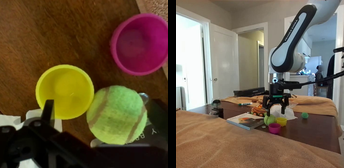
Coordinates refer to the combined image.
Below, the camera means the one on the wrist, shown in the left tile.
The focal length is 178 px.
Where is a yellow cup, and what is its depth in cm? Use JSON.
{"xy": [68, 87], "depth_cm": 21.2}
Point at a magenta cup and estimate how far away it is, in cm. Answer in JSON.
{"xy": [142, 44], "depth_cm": 20.1}
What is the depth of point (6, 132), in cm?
10.4
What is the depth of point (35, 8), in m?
0.187
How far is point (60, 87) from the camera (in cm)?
21.1
